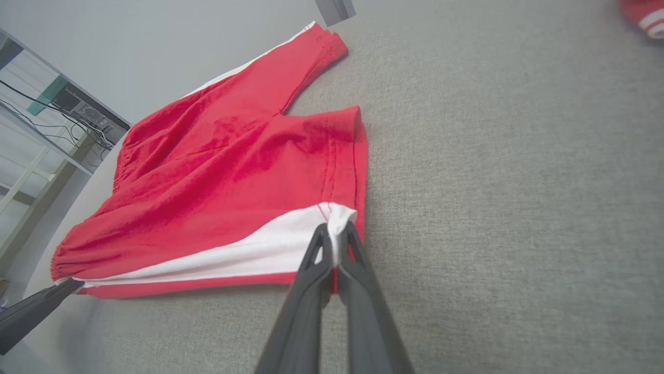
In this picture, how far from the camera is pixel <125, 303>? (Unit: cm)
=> 22 cm
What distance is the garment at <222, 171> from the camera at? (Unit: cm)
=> 21 cm
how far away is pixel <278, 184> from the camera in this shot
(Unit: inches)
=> 7 in
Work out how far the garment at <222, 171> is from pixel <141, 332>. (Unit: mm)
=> 143 mm
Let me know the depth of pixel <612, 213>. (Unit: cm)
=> 10 cm
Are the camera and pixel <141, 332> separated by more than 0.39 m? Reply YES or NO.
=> NO
